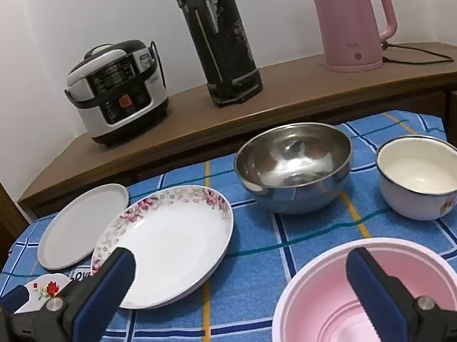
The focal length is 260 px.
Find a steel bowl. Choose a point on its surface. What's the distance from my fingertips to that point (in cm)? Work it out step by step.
Where the fingertips would meet: at (240, 247), depth ≈ 12.9 cm
Steel bowl: at (293, 167), depth ≈ 30.4 cm
Ahead = object depth - fingertip depth = 30.4 - 12.9 = 17.5 cm
Right of the fingertips ≈ 6.5 cm
Down from the fingertips ≈ -4.9 cm
Straight-line distance = √(ahead² + right² + down²) = √(17.5² + 6.5² + (-4.9)²) = 19.3 cm
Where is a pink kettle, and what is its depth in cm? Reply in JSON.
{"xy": [351, 22], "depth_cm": 42.6}
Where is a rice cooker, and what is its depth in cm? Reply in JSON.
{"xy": [118, 93], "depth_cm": 44.4}
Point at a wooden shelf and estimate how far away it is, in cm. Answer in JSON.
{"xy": [288, 88], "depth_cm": 47.9}
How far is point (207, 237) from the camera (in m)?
0.266
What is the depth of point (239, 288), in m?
0.211
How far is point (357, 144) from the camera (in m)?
0.333
